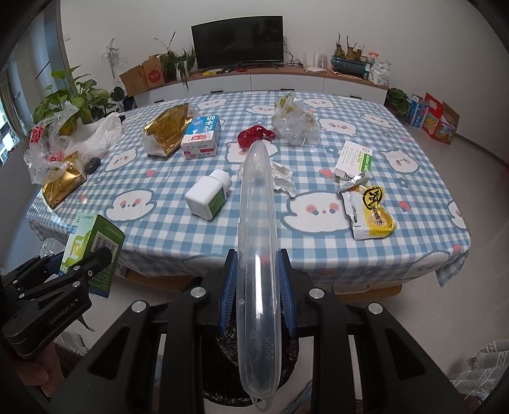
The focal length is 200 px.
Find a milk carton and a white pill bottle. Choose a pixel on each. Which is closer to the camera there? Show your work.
Milk carton: at (201, 136), depth ≈ 35.2 cm
White pill bottle: at (209, 192), depth ≈ 25.9 cm
Compare the depths: 25.9 < 35.2
Closer: white pill bottle
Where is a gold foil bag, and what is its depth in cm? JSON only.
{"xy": [169, 130], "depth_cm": 40.4}
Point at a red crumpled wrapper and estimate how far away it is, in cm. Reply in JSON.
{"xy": [254, 135], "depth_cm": 38.0}
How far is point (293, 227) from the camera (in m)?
0.266
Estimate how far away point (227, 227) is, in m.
0.270
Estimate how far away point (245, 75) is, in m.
1.266
